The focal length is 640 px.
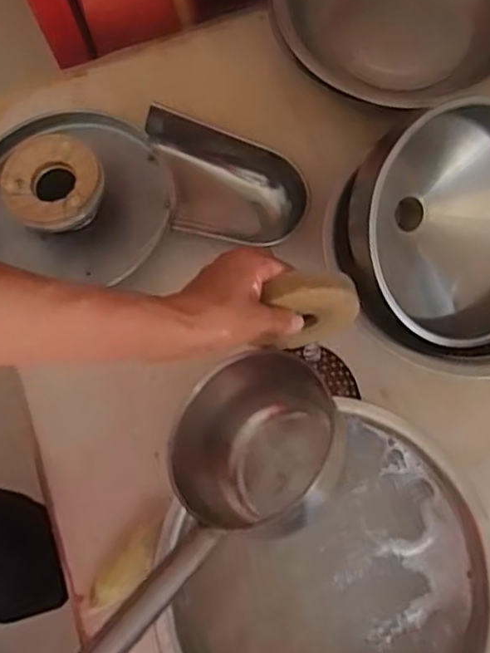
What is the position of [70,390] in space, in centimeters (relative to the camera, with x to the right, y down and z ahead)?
(-19.4, 6.4, 74.4)

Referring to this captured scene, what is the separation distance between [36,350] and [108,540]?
0.375m

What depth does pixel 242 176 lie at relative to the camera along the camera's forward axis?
78.2cm

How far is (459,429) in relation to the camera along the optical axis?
742 mm

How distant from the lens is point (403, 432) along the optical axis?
66.9 centimetres

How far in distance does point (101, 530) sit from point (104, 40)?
68.8 centimetres

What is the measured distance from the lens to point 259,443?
2.108 feet

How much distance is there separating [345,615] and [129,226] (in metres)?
0.483

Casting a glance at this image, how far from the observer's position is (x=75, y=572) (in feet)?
2.343

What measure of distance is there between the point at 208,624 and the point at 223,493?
0.609 ft

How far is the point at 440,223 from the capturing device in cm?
73.1

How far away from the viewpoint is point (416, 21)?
0.798m

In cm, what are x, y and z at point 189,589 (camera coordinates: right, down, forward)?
(-5.1, 23.9, 65.6)

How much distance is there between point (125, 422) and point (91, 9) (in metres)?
0.580

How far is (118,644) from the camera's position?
0.462m

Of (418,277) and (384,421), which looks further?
(418,277)

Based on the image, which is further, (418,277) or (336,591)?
(418,277)

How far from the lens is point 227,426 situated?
21.57 inches

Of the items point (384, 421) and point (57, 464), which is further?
point (57, 464)

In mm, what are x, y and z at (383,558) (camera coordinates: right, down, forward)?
(132, 211, 645)

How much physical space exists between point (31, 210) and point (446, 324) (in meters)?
0.472
